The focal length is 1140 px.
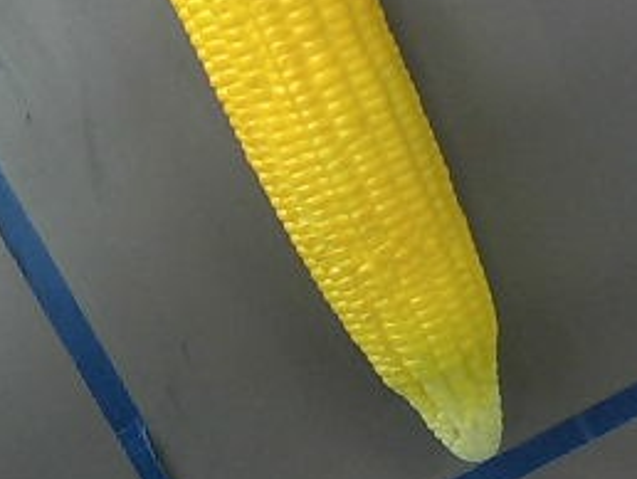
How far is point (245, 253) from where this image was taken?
1.131ft

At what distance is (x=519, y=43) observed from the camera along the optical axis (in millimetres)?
336

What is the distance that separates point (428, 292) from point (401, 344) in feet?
0.06

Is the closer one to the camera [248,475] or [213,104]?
[213,104]

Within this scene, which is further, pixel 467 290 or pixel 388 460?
pixel 388 460

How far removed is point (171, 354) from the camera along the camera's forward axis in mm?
349

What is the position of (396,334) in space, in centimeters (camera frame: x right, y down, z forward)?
(2.1, 2.6, 31.4)

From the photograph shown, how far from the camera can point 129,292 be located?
345mm

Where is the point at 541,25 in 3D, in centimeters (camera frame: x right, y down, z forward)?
(6.6, -6.3, 33.6)

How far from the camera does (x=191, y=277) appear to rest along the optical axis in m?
0.34

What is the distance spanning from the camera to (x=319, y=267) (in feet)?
1.03

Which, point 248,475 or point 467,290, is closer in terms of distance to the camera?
point 467,290

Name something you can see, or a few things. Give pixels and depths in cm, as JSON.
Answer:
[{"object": "corn", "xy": [332, 151], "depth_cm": 29.7}]

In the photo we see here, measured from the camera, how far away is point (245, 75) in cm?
29.5

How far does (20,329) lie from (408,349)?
118mm

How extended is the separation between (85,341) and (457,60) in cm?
14.0

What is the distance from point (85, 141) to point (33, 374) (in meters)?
0.07

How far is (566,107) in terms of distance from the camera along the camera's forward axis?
34.1 centimetres
